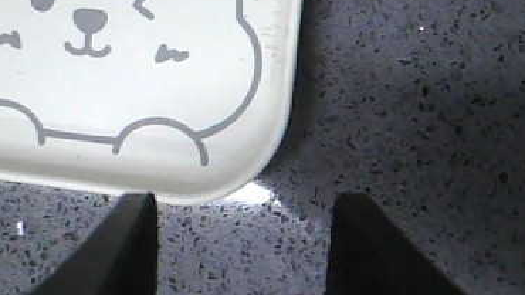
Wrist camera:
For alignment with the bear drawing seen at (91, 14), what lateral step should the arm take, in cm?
left 4.9 centimetres
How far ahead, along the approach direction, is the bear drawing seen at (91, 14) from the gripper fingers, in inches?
4.6 inches
